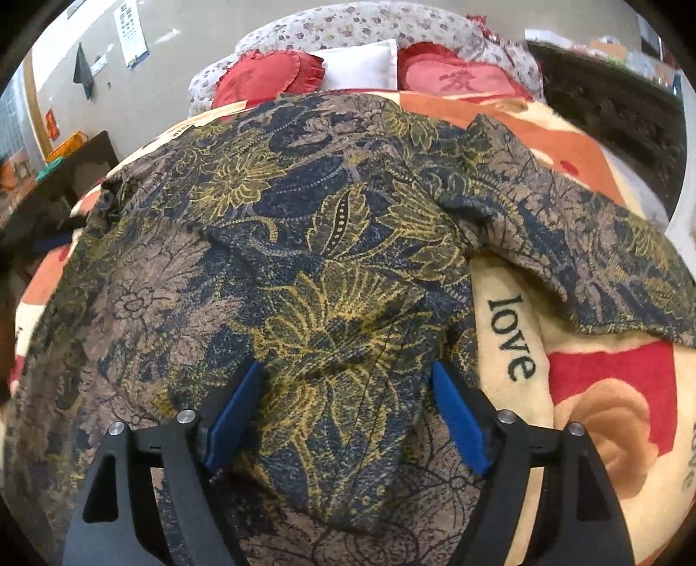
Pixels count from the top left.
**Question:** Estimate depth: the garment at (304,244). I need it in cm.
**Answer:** 14.6 cm

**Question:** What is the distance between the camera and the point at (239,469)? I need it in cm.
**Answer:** 7.8 cm

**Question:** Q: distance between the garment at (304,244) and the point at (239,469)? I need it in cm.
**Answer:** 11.6 cm

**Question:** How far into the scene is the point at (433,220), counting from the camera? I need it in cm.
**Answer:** 15.3 cm

